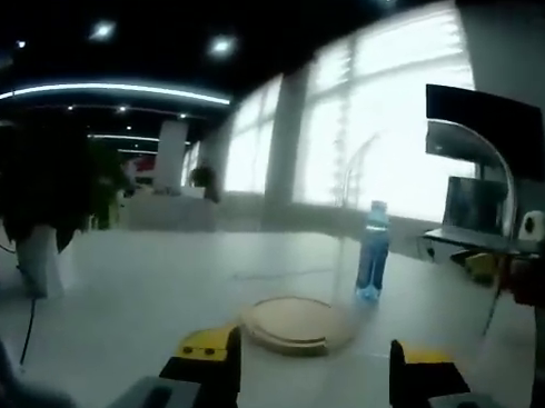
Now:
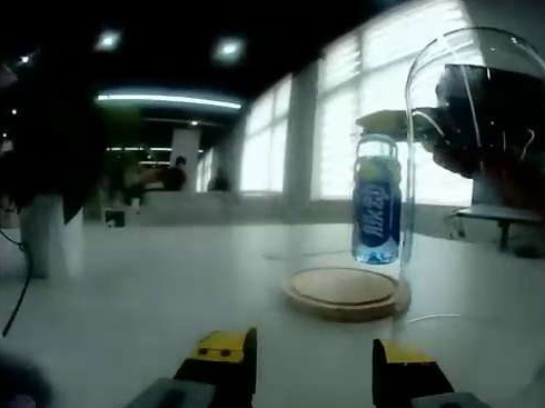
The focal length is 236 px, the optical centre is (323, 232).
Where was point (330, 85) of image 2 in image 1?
[319, 89]
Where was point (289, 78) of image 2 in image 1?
[280, 78]
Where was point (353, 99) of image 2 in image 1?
[340, 106]
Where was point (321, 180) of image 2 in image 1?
[304, 185]
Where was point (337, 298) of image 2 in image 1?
[288, 335]
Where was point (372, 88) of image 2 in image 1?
[359, 97]
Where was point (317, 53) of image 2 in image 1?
[309, 55]
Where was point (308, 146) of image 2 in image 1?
[293, 149]
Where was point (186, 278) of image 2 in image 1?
[166, 301]
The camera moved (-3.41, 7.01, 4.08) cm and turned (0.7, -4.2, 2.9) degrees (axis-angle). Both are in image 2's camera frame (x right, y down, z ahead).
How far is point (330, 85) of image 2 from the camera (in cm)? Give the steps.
Same point in image 1: (319, 89)
Lens distortion: too large to triangulate
Depth by eye ≈ 218.4 cm
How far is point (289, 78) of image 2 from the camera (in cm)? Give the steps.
Same point in image 1: (280, 78)
Lens distortion: too large to triangulate
Depth by eye ≈ 287.8 cm
